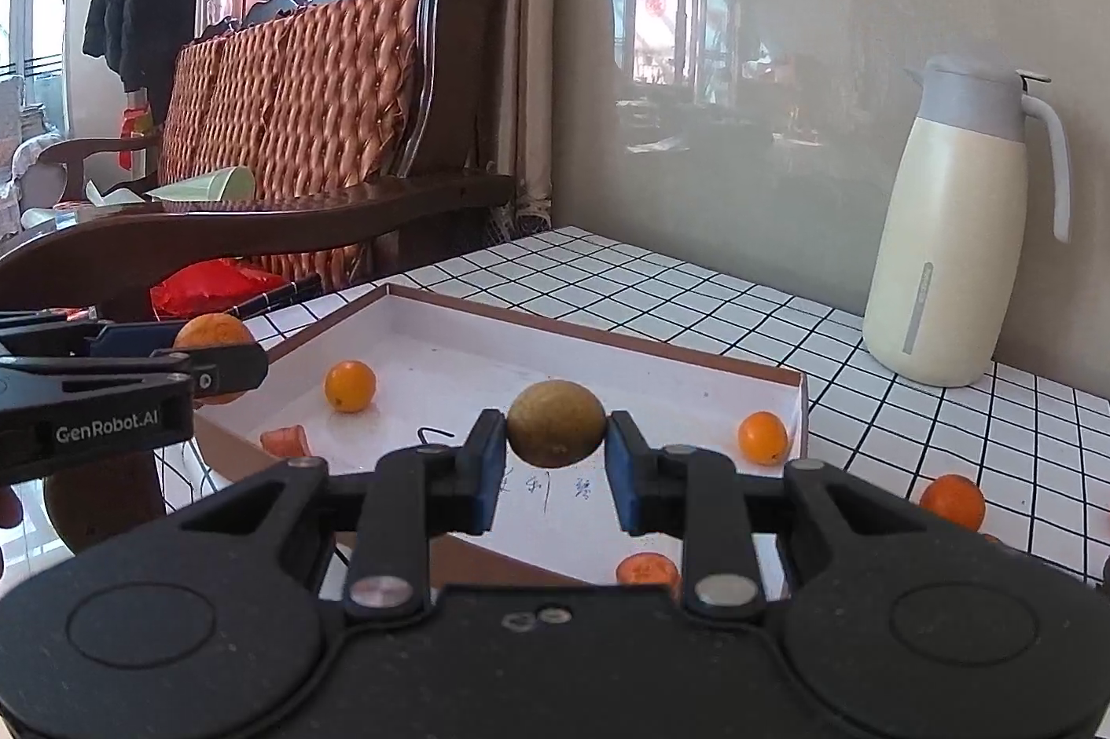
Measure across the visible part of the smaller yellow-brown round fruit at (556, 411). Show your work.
Physical size ≈ 2.2 cm
Endpoints: (556, 379), (556, 468)
Apparent size = 468 − 379 = 89 px
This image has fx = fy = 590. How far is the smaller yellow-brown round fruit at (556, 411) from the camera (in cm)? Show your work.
Distance = focal length × physical size / apparent size = 590 × 2.2 / 89 = 14.6 cm
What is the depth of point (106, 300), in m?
0.433
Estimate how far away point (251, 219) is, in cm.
53.1
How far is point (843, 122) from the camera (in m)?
0.554
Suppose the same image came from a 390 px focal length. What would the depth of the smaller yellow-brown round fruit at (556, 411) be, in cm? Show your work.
Distance = focal length × physical size / apparent size = 390 × 2.2 / 89 = 9.6 cm
